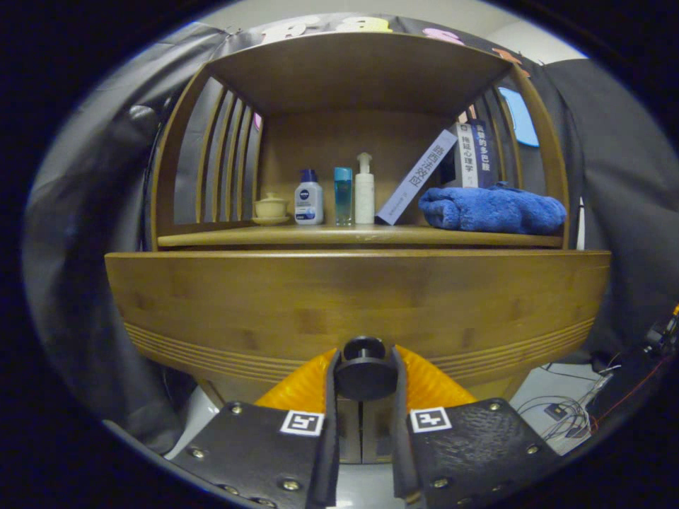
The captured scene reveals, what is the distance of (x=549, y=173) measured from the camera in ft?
0.651

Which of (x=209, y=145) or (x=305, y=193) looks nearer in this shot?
(x=209, y=145)

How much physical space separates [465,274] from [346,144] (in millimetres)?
536

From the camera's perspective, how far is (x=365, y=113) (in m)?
0.514

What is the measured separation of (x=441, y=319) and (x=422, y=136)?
57.8cm

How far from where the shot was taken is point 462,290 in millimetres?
131

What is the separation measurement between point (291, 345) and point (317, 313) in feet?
0.122

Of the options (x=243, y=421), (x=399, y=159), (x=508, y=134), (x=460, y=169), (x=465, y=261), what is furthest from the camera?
(x=399, y=159)

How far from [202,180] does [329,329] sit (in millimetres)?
359

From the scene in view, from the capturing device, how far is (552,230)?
19.0 cm

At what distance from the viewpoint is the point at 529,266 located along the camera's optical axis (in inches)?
4.91

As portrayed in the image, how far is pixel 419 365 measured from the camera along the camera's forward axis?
4.30 inches

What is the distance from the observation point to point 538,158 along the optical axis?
1.677 feet

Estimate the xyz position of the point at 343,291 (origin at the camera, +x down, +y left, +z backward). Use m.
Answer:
(0.026, -0.002, -0.138)

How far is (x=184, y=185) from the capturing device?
0.542 m

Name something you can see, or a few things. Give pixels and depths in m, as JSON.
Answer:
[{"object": "cabinet", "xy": [361, 141], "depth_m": 0.533}, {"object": "drawer", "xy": [361, 304], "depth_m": 0.139}, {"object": "knob", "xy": [365, 367], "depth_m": 0.111}]

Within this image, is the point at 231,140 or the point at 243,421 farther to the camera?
the point at 231,140

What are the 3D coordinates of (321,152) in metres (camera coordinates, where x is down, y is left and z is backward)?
(-0.303, 0.053, -0.546)
